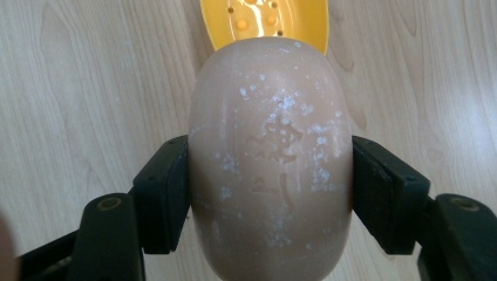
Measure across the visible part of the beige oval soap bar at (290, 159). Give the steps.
Real span ≈ 5.3 cm
Endpoints: (189, 159), (351, 159)
Span in the image = 351 - 189 = 162 px
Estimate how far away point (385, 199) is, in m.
0.07
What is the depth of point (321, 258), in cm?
8.0
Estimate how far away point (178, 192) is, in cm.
7.8
